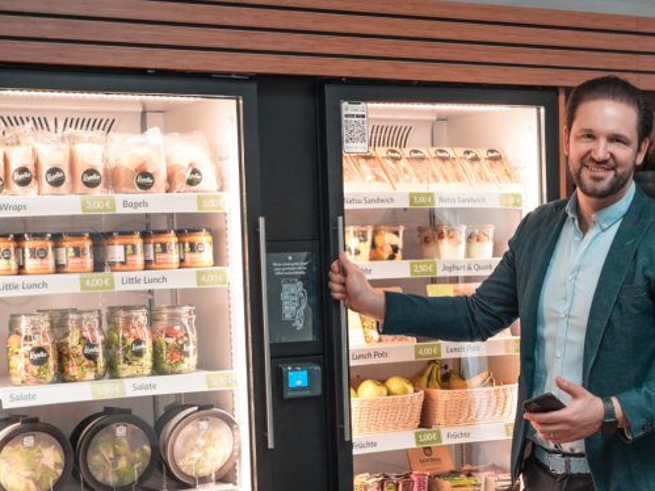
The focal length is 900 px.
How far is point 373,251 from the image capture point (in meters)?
2.99

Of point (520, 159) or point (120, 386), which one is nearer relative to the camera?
point (120, 386)

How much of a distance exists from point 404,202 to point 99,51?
3.43ft

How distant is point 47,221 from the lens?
2.69 meters

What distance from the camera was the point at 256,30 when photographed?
8.35ft

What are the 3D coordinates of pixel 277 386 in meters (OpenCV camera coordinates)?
(-0.15, 0.42, 2.66)

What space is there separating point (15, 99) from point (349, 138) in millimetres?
963

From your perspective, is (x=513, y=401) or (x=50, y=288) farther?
(x=513, y=401)

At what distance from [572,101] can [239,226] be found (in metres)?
1.00

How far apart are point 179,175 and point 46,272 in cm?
47

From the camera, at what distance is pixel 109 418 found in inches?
103

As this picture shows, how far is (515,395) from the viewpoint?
3071 mm

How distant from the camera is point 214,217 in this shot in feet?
9.13

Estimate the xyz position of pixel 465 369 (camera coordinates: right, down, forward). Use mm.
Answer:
(487, 438, 3149)

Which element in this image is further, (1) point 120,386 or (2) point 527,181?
(2) point 527,181

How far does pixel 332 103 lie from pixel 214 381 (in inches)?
35.0

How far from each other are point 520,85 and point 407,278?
0.77m

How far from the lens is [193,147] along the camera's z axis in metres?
2.72

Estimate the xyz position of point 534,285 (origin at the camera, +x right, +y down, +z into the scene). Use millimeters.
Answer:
(535, 103, 2291)

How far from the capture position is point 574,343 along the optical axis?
2189 millimetres

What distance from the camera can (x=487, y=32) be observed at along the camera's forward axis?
283 centimetres
